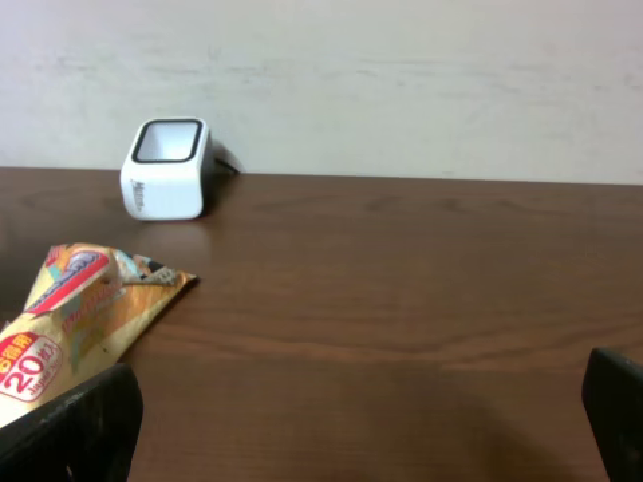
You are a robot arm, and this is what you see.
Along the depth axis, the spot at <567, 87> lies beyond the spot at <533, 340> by 188 mm.
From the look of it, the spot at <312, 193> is 564 mm from the camera.
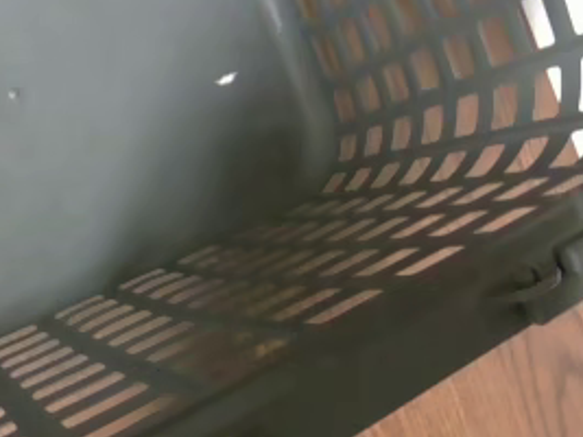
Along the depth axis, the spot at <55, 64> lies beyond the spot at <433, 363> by 211 mm.
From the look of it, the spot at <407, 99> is 414 mm from the camera.
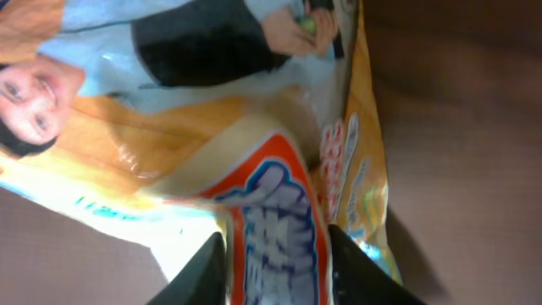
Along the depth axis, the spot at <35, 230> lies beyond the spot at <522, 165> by 35 mm.
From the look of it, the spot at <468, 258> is 123 mm from the camera.
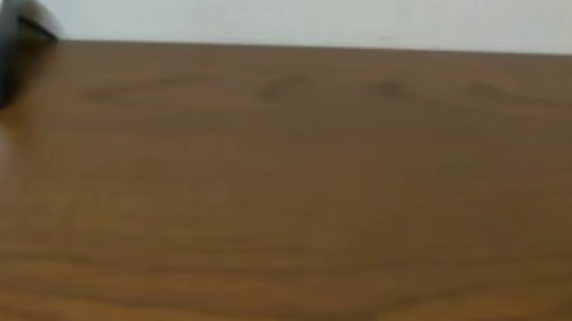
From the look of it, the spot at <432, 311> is 343 mm from the camera.
